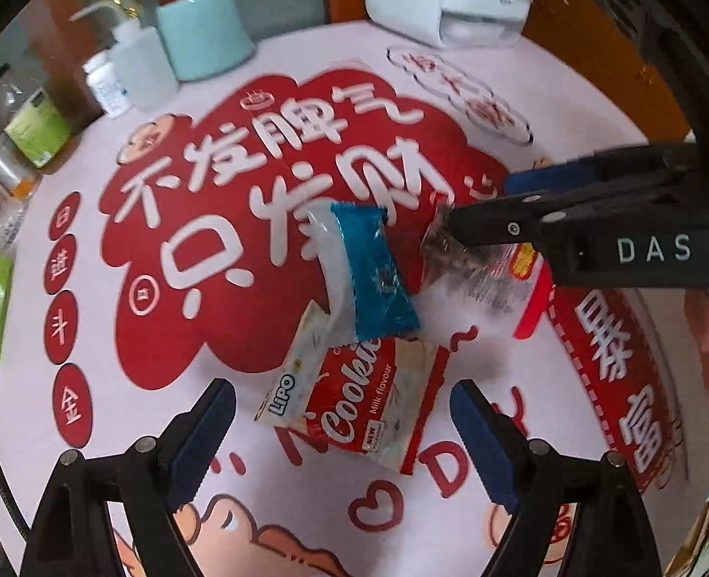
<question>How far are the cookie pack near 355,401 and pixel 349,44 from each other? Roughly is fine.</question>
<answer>Approximately 42 centimetres</answer>
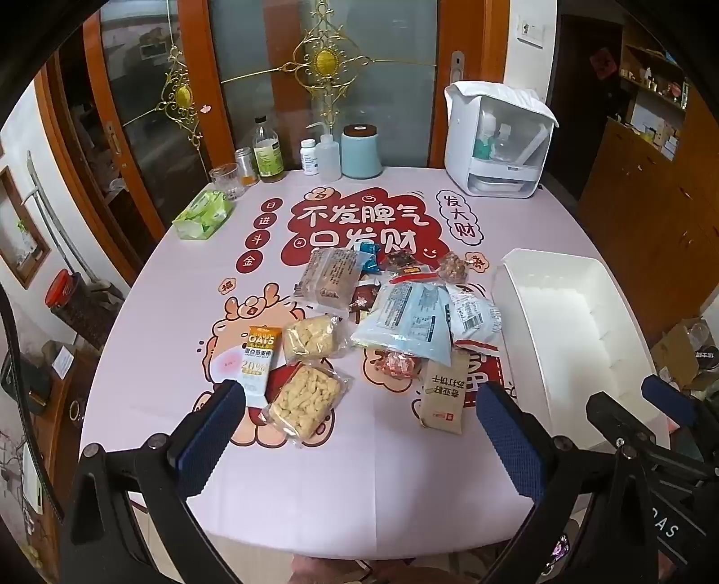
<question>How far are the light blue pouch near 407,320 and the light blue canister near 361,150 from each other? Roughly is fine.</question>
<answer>Approximately 49 centimetres</answer>
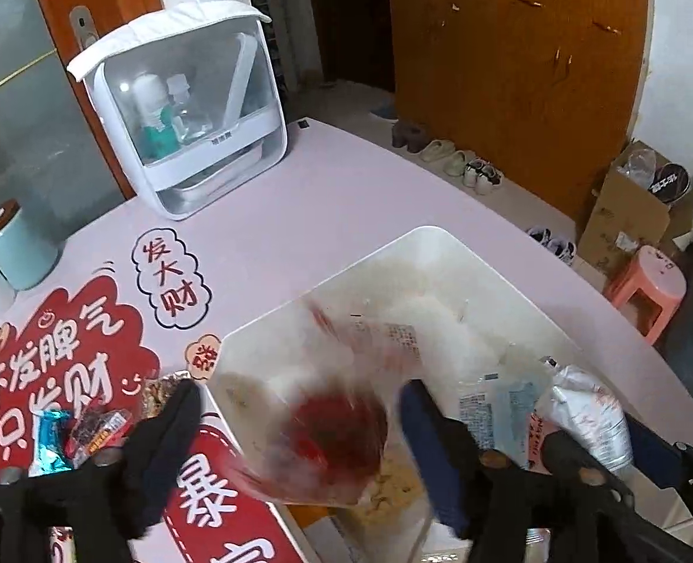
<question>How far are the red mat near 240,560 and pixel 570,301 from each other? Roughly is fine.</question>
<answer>Approximately 43 centimetres</answer>
